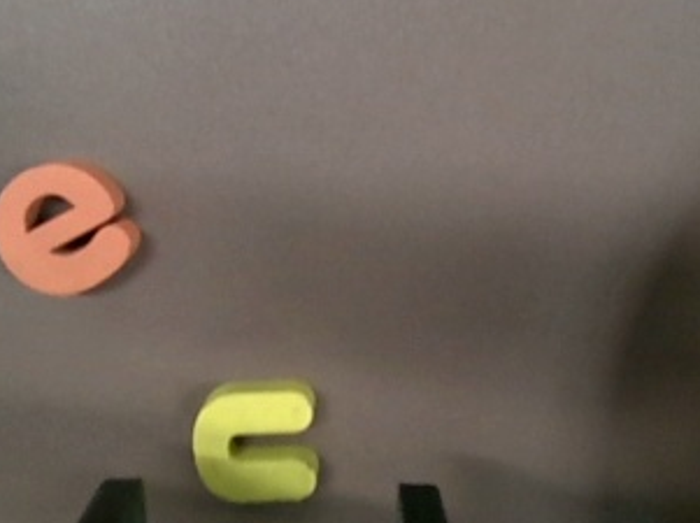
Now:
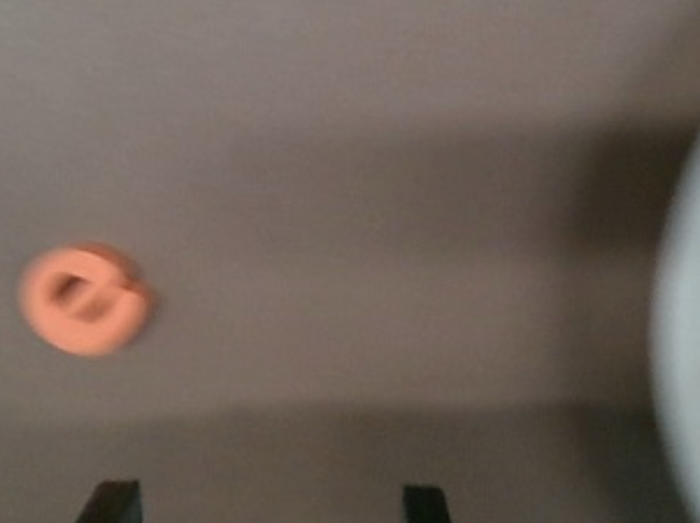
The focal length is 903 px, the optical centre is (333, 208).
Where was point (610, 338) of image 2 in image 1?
[673, 410]
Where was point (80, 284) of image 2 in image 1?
[61, 208]
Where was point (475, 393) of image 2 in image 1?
[500, 441]
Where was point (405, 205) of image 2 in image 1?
[473, 201]
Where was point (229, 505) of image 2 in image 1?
[176, 512]
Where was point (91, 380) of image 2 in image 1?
[47, 326]
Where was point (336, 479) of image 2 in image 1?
[311, 508]
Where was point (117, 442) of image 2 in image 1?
[60, 408]
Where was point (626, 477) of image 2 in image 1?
out of view
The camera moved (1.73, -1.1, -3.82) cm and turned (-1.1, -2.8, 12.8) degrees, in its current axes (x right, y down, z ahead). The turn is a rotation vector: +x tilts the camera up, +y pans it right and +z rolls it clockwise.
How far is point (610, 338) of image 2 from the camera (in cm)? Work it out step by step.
Match in image 1: (673, 410)
Lens distortion: small
With the camera's turn undone = (673, 410) rotated by (1.1, 2.8, -12.8) degrees = (758, 309)
Shift in x = 758 − 610 = 148 px
Pixels from centre = 758 − 333 = 425 px
Depth = (focal length × move right − pixels from centre × move ahead) ÷ shift = (903 × 1.73 − 425 × (-3.82)) ÷ 148 = (1562.19 − (-1623.5)) ÷ 148 = 3185.69 ÷ 148 = 21.5 cm
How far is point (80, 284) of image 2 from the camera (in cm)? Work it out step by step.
Match in image 1: (61, 208)
Lens distortion: small
With the camera's turn undone = (61, 208) rotated by (1.1, 2.8, -12.8) degrees = (113, 245)
Shift in y = 245 − 284 = -39 px
Pixels from centre = 245 − 208 = 37 px
Depth = (focal length × move down − pixels from centre × move ahead) ÷ shift = (903 × (-1.1) − 37 × (-3.82)) ÷ (-39) = (-993.3 − (-141.34)) ÷ (-39) = -851.96 ÷ (-39) = 21.8 cm
